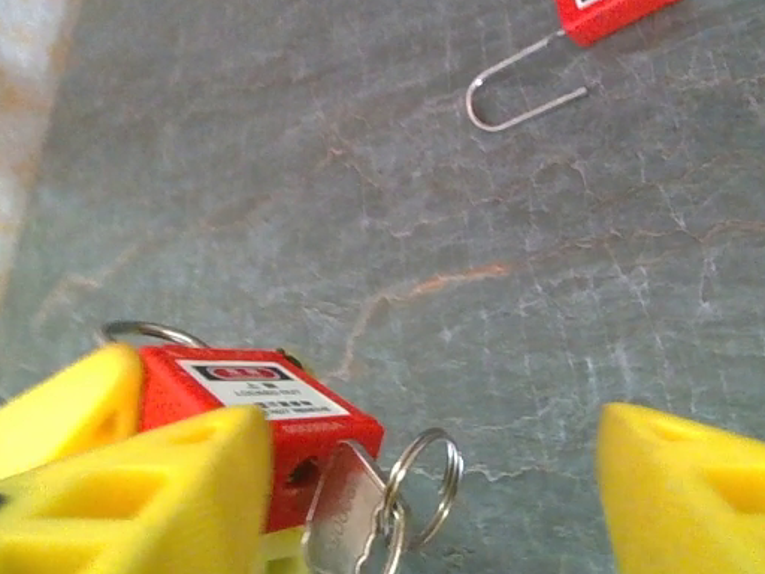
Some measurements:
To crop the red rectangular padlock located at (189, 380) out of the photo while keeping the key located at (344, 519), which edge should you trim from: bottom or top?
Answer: Top.
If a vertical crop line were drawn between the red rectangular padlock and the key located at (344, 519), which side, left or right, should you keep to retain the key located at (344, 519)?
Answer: Right.
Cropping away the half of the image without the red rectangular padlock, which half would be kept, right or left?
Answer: Left.
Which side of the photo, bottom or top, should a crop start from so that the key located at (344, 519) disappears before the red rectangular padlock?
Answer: Bottom.
